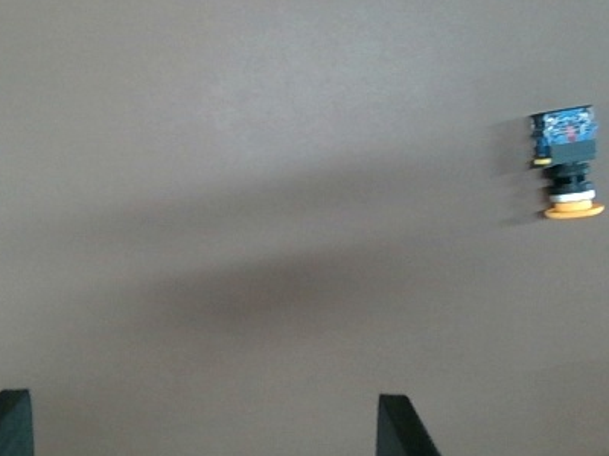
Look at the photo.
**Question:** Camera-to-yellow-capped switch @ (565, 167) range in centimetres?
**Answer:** 44.2 cm

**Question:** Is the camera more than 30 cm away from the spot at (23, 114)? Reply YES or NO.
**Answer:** YES

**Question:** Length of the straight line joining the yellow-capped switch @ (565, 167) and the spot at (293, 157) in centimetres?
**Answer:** 19.9 cm

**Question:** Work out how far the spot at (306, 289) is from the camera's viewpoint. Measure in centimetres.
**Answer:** 47.9 cm

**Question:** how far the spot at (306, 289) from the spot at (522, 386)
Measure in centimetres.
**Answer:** 19.0 cm

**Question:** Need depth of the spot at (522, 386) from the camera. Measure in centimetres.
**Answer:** 49.6 cm

